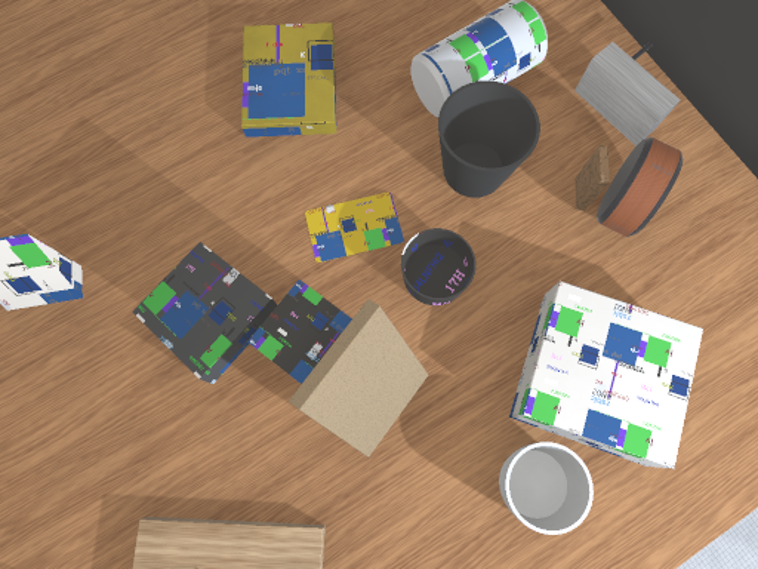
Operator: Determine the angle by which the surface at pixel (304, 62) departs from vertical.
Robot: Approx. 90 deg.
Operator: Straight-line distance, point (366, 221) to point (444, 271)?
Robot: Approx. 9.0 centimetres.
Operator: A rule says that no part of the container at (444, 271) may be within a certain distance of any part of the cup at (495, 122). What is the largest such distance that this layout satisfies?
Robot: Approx. 4.7 centimetres.
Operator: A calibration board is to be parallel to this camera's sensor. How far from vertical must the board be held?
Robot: Approx. 74 deg.
